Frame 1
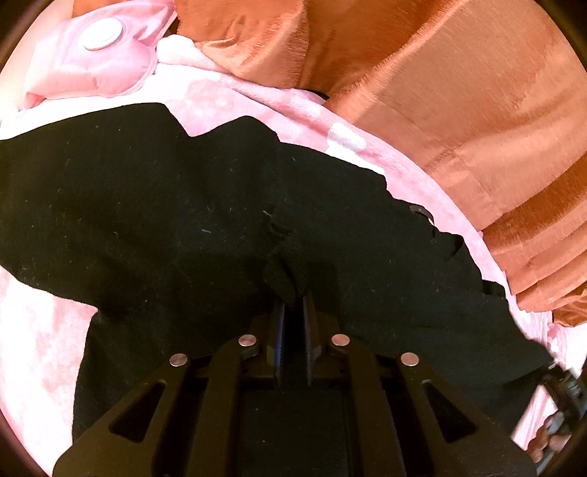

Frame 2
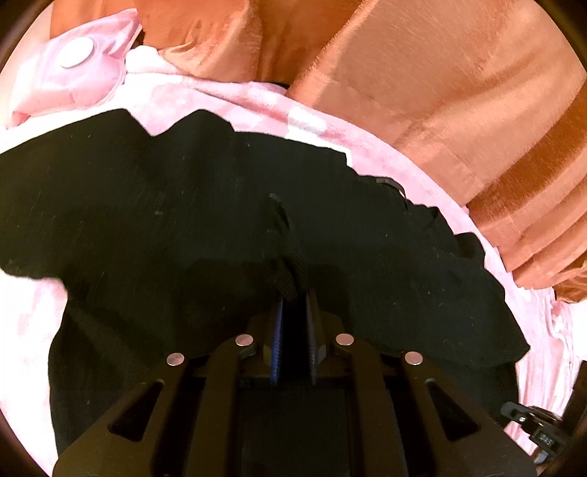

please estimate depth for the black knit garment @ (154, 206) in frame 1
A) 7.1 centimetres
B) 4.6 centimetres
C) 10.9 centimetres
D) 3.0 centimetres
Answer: C
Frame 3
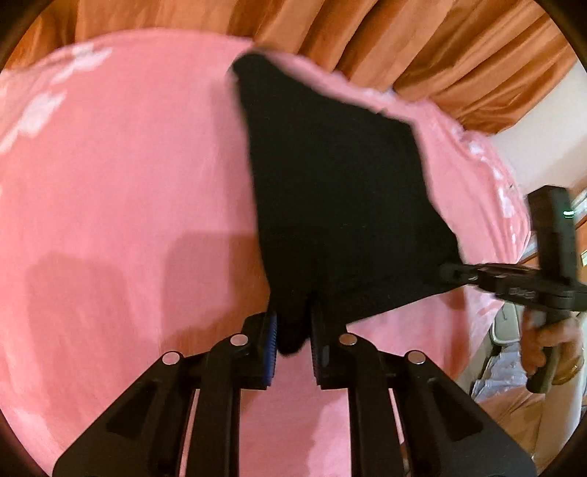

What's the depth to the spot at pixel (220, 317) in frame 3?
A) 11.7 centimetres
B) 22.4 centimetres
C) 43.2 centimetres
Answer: A
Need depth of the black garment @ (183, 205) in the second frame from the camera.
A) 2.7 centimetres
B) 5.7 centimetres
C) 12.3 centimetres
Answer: C
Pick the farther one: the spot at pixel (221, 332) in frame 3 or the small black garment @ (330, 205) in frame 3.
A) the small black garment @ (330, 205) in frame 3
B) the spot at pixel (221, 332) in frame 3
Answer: A
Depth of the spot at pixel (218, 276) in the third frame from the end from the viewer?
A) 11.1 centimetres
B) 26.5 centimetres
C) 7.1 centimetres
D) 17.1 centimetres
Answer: A
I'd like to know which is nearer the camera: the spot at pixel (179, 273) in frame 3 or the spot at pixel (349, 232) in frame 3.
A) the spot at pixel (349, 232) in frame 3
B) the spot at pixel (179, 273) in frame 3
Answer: B
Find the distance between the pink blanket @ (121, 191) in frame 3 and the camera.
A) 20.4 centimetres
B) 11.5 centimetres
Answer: B
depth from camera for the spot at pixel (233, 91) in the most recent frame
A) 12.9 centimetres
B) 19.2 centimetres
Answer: B
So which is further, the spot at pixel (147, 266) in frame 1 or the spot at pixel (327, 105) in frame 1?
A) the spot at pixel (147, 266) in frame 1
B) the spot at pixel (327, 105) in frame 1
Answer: B
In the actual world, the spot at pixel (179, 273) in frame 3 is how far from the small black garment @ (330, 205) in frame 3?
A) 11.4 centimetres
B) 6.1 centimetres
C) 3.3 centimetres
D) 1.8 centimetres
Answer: A
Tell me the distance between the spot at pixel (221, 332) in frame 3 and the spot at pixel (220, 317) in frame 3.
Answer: 0.9 centimetres.
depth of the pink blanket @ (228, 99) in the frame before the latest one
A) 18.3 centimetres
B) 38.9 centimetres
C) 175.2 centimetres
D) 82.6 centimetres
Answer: A
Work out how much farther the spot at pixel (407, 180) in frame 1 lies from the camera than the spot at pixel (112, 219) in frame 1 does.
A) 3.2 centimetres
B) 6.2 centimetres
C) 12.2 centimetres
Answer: C
